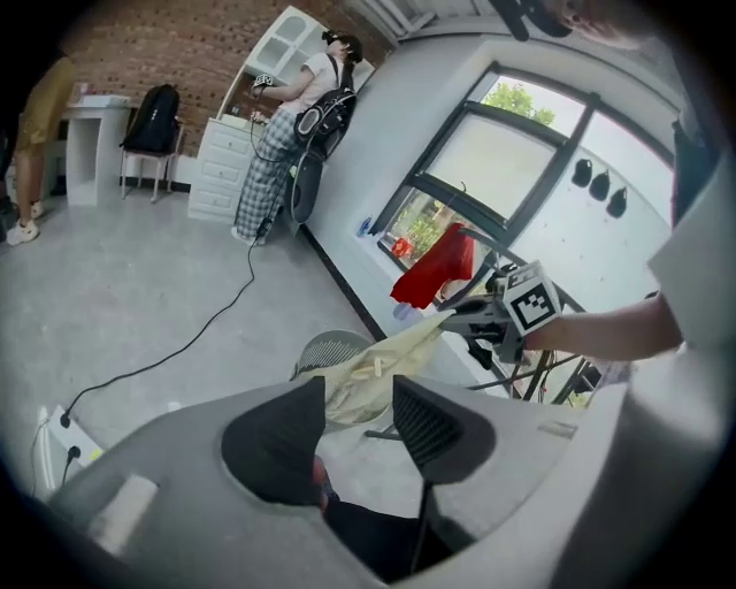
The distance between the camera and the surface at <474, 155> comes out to 98 cm.
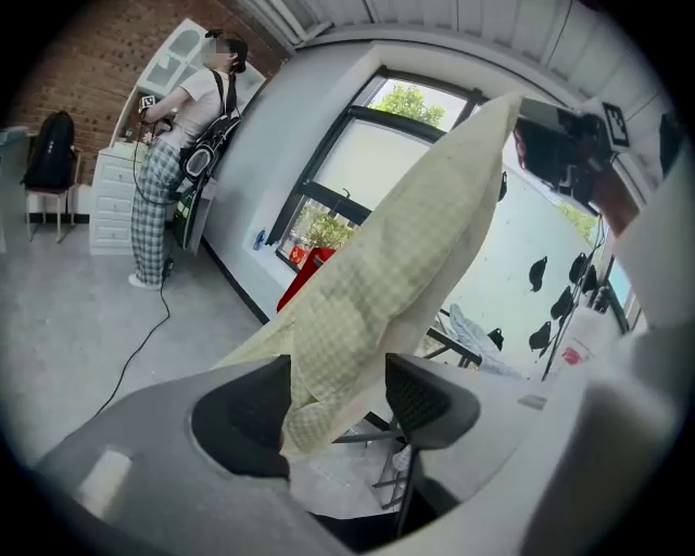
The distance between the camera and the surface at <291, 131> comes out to 101 cm.
